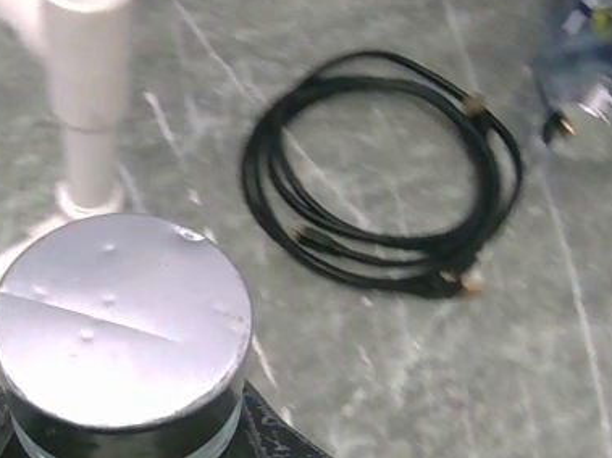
Tell me how far into the scene the flat silver cap located at column 120, row 326 sits, measured from the camera.
Options: 0.034 meters | 0.086 meters | 0.054 meters
0.086 meters
Between the point at column 574, row 137 and the point at column 67, row 257, which is at greater depth?
Options: the point at column 574, row 137 | the point at column 67, row 257
the point at column 574, row 137
what depth is the point at column 223, row 63 at
Options: 0.481 meters | 0.740 meters
0.481 meters
0.2 meters — is the point at column 499, row 310 closer than that to the camera?
Options: Yes | No
No
How far off is the point at column 385, row 337 from whoever took this picture?
Options: 0.393 meters | 0.193 meters | 0.802 meters
0.393 meters
Camera distance of the point at column 134, row 104?
Options: 0.447 meters | 0.815 meters
0.447 meters
